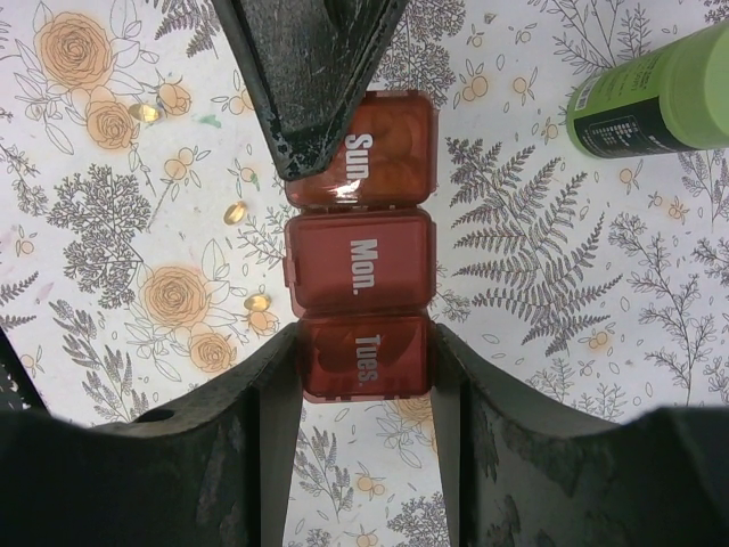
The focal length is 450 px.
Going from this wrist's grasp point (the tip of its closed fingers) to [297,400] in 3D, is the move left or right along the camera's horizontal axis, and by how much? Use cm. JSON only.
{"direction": "left", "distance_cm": 1.9}

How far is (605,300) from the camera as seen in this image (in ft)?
0.960

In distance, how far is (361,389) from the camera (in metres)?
0.130

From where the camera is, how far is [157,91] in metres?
0.252

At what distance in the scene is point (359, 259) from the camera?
0.117 metres

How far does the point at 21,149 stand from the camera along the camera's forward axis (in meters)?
0.254

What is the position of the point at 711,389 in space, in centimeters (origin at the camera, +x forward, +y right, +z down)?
(31.1, 24.1, 7.8)

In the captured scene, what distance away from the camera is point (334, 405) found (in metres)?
0.297

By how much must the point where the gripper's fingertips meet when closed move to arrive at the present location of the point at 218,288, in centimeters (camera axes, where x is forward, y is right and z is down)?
(12.8, -9.2, -1.3)

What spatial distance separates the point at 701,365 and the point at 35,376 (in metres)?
0.444

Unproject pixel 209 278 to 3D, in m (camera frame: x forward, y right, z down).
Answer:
(0.275, -0.099, 0.000)

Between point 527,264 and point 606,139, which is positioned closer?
point 606,139

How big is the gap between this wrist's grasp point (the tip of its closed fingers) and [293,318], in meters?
0.142

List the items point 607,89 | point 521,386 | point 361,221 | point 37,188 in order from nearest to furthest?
point 521,386, point 361,221, point 607,89, point 37,188

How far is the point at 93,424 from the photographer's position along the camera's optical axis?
290mm

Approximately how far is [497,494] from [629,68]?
0.745 ft

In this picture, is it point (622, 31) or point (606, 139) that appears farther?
point (622, 31)

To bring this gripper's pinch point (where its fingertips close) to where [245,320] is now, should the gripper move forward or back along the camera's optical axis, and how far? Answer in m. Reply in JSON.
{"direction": "forward", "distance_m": 0.133}

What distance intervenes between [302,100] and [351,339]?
0.063 m

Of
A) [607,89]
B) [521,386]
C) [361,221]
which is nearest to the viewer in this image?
[521,386]

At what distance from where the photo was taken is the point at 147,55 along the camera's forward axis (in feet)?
0.812

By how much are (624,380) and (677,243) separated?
0.321ft

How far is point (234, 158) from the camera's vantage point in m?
0.262

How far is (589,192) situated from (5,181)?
0.350m

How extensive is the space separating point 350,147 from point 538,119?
19.9cm

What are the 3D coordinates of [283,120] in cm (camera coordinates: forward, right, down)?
(10.4, -2.0, -3.7)

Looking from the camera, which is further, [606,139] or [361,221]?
[606,139]
